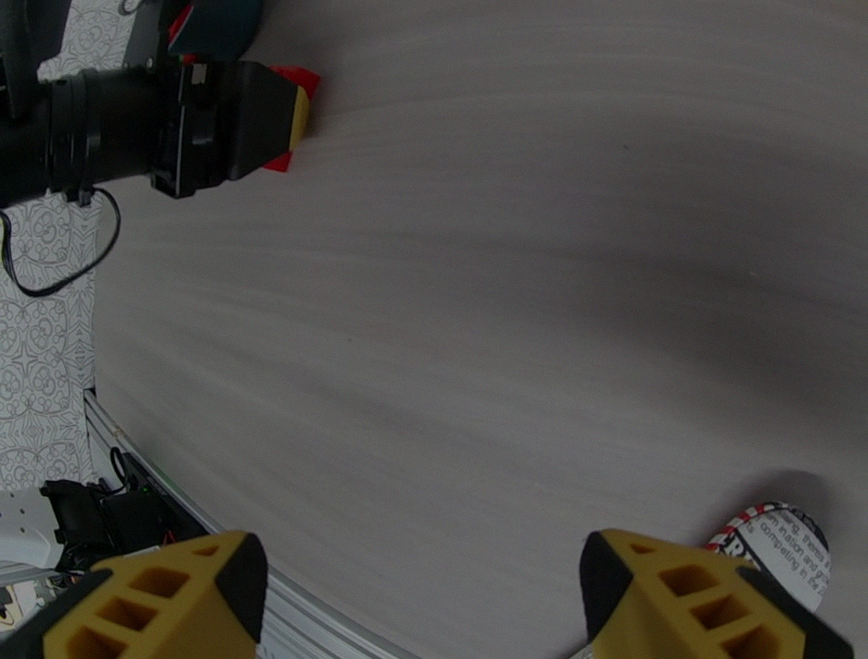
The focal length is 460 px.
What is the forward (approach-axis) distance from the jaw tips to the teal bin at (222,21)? 24.3cm
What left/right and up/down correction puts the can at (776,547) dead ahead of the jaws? 11.3cm right; 2.6cm down
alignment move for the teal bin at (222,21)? 14.4cm left; 17.0cm up
